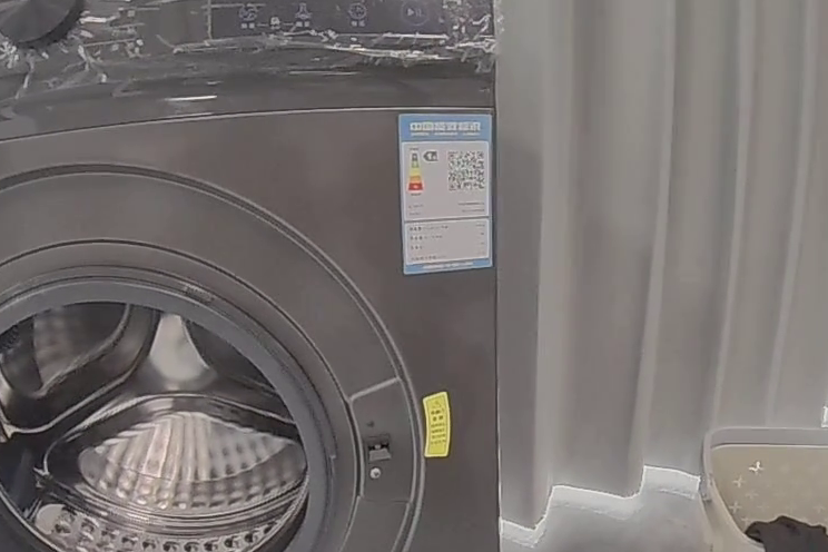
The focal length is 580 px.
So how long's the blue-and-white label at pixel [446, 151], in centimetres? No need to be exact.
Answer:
11 cm.
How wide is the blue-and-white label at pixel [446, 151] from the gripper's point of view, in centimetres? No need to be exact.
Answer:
6 cm.
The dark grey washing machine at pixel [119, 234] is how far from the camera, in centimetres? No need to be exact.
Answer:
33 cm.
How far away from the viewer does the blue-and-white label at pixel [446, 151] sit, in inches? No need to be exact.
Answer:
15 in.
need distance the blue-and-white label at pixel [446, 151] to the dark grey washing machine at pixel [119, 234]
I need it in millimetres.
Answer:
223 mm.
